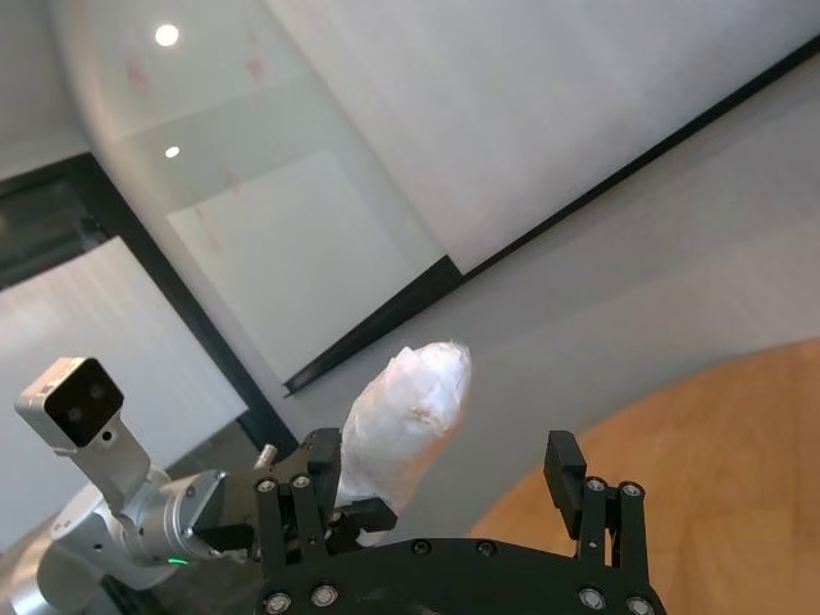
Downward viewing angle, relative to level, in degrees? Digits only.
0

